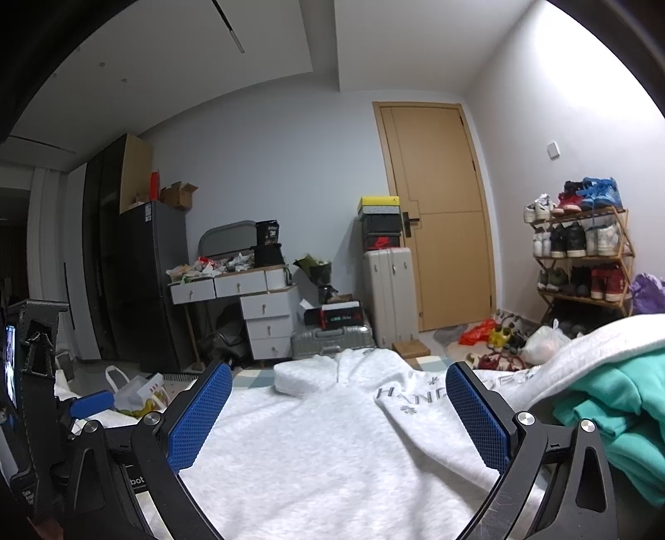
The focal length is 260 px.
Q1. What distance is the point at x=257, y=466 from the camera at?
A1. Relative to the camera, the point at x=257, y=466 sits at a depth of 11.4 in.

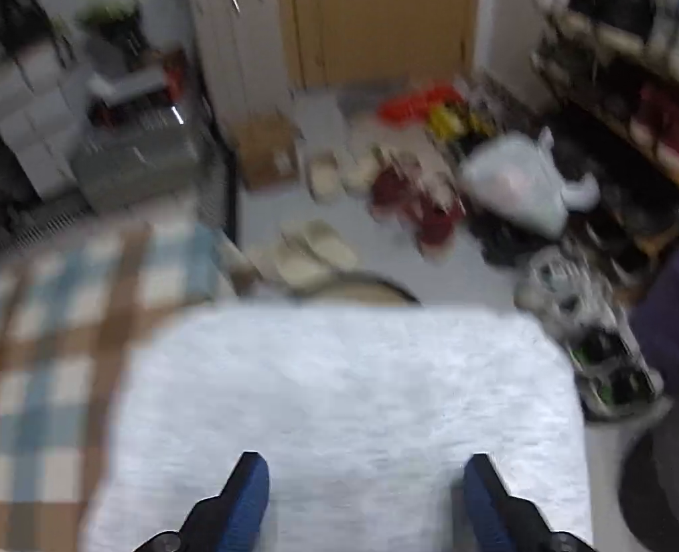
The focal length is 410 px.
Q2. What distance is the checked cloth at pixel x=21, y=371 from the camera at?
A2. Relative to the camera, the checked cloth at pixel x=21, y=371 sits at a depth of 16.0 in.

